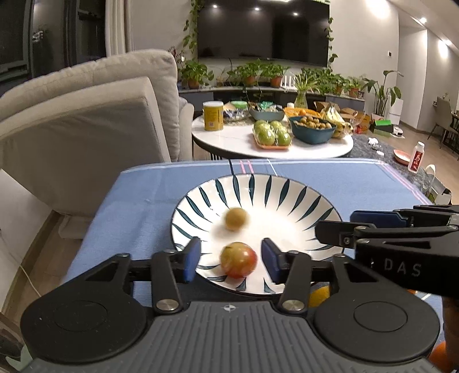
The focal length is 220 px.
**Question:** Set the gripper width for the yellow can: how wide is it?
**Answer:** 8.4 cm

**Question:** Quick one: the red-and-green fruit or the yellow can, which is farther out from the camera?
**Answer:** the yellow can

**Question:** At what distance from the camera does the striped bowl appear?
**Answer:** 26.9 cm

